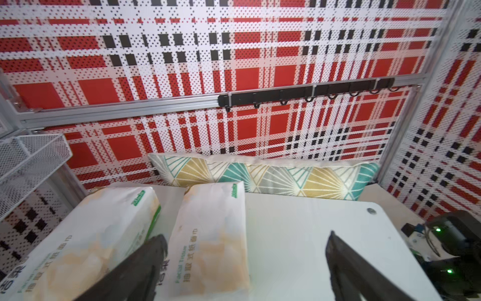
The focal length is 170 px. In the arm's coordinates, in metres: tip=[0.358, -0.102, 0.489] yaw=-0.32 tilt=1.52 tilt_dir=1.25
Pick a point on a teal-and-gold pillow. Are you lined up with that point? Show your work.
Teal-and-gold pillow: pixel (260, 177)
Where the gripper would land if it went straight down: below the picture
Error right in the picture: about 0.032 m
Error up in the picture: about 0.198 m
Picture right, in the arm's axes = (cos(yaw), sin(yaw)) = (cos(-0.32), sin(-0.32)) = (0.949, -0.315)
Picture up, in the arm's axes = (-sin(yaw), cos(yaw)) = (0.315, 0.949)
Move = error right * picture right + error up * picture up = 0.032 * (0.949, -0.315) + 0.198 * (0.315, 0.949) = (0.093, 0.178) m
New position = tip + move = (0.358, -0.102) + (0.093, 0.178) = (0.451, 0.076) m
Length of the move = sqrt(0.093^2 + 0.178^2) = 0.201 m
Lined up (within 0.02 m)? 0.201 >= 0.02, so no
